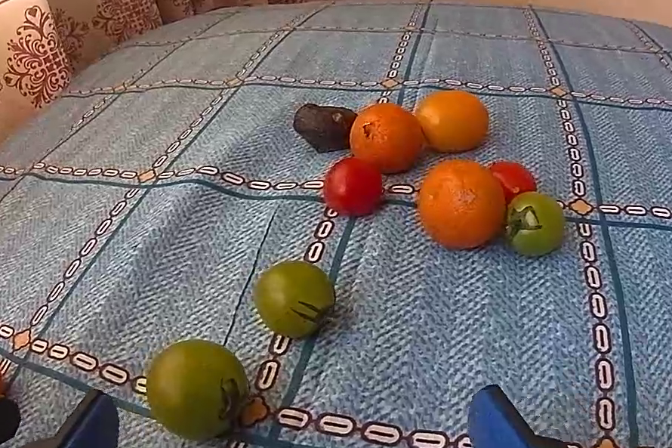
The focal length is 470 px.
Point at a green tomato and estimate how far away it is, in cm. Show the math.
Pixel: (194, 379)
Edges: (150, 365), (240, 410)
Apparent size = √((240 − 150)² + (410 − 365)²) = 101 px
Physical size ≈ 3.3 cm
Depth = focal length × physical size ÷ apparent size = 470 × 3.3 ÷ 101 = 15.4 cm
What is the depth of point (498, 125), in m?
0.258
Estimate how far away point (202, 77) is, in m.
0.372
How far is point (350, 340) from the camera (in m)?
0.173
